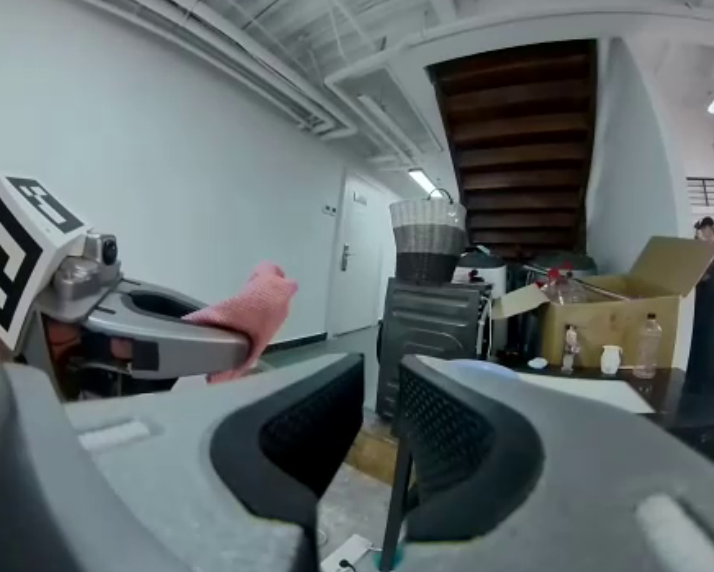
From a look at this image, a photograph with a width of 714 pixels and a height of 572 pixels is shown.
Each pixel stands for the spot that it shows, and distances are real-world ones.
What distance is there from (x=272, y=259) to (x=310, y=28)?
193.8 cm

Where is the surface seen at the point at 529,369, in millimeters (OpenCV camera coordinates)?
(622, 335, 799)

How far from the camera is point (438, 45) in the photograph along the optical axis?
1.071 m

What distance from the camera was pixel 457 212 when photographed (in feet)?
3.790

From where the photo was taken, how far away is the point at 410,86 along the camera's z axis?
5.000 feet

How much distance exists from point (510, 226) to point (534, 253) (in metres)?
0.436

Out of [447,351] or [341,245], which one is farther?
[341,245]

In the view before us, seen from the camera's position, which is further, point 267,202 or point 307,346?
point 307,346

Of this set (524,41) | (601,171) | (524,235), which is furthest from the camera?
(524,235)

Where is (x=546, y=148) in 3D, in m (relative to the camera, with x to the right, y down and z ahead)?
(1.618, -1.123, 1.554)

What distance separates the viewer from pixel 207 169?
1.608m

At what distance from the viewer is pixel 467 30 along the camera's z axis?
902 millimetres

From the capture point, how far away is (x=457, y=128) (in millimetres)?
1799

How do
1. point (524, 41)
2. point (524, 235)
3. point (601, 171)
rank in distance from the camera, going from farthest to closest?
point (524, 235) > point (601, 171) > point (524, 41)

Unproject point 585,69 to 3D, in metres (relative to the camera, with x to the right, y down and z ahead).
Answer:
(1.589, -1.439, 0.889)

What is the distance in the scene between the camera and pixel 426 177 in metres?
3.179

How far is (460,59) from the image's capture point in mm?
1290

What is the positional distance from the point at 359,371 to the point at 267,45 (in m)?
2.450

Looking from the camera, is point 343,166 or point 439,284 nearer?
point 439,284

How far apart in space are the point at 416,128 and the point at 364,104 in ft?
2.874

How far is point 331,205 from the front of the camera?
271.7 centimetres

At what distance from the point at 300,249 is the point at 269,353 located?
3.386 ft

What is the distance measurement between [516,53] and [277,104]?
78.44 inches
